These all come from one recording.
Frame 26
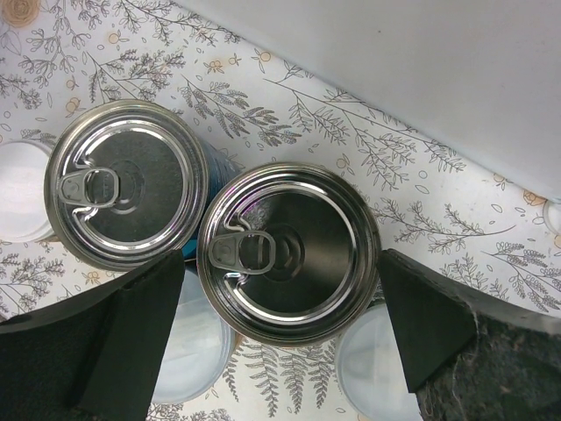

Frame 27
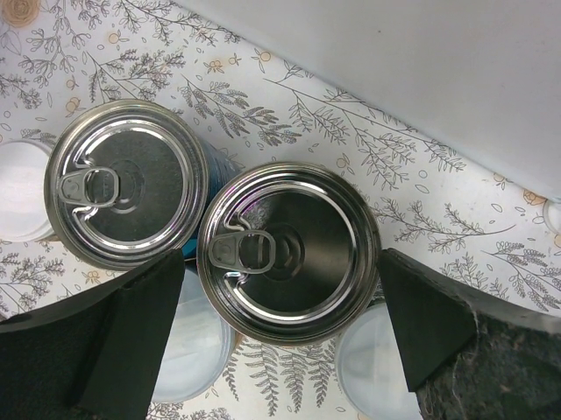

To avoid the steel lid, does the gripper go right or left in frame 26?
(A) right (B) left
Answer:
(A)
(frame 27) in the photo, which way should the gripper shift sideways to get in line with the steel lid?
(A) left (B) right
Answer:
(A)
